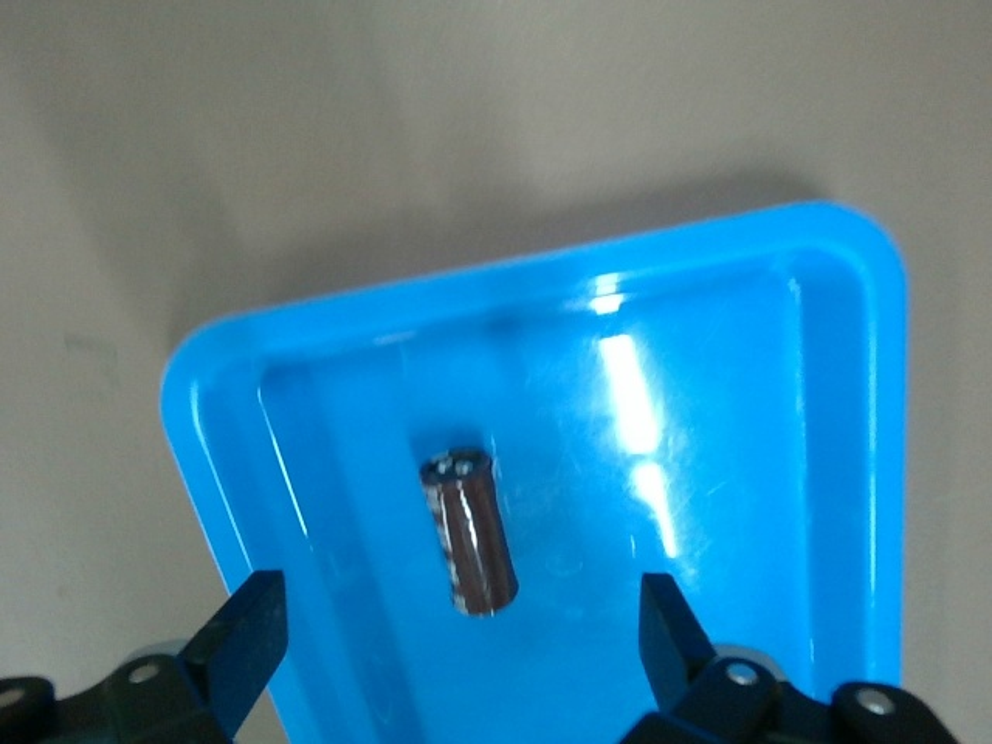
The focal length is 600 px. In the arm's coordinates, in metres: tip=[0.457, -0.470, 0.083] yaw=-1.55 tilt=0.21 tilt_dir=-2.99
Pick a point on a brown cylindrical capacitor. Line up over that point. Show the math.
Brown cylindrical capacitor: at (456, 479)
Where the gripper would land: (467, 496)
Gap right in the picture ≈ -0.004 m
Gap up in the picture ≈ 0.006 m
Picture right, in the arm's axes = (cos(yaw), sin(yaw)) = (cos(-1.55), sin(-1.55)) = (0.021, -1.000)
Picture up, in the arm's axes = (-sin(yaw), cos(yaw)) = (1.000, 0.021)
Move = gap right × picture right + gap up × picture up = -0.004 × (0.021, -1.000) + 0.006 × (1.000, 0.021) = (0.006, 0.004) m
Target = tip + move = (0.457, -0.470) + (0.006, 0.004) = (0.463, -0.466) m
Distance to move = √(0.006² + 0.004²) = 0.007 m
Already lined up (within 0.02 m)? 0.007 < 0.02, so yes
